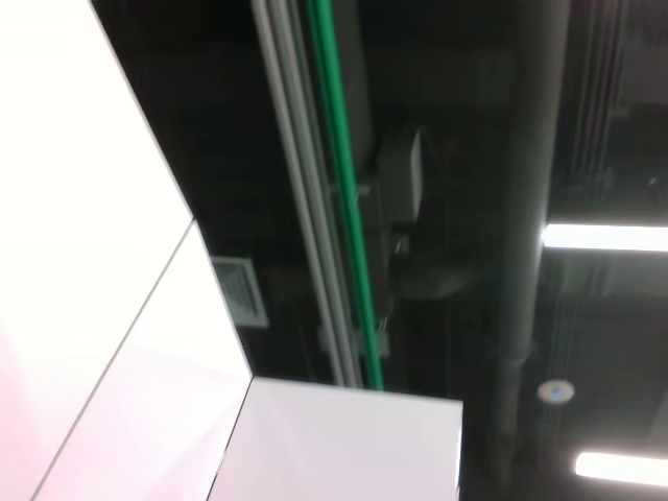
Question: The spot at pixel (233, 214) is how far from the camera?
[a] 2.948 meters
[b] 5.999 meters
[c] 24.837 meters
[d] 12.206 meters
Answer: a

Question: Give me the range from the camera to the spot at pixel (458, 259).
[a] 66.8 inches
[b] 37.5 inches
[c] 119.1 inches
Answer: c

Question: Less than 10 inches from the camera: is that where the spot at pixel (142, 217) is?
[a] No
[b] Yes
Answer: a

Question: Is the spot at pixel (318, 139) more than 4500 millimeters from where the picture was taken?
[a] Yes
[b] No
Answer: b

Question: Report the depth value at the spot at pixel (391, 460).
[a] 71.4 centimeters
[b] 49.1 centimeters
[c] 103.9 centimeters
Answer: c

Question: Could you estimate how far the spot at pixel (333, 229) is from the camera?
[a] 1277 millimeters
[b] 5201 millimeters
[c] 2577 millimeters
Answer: c

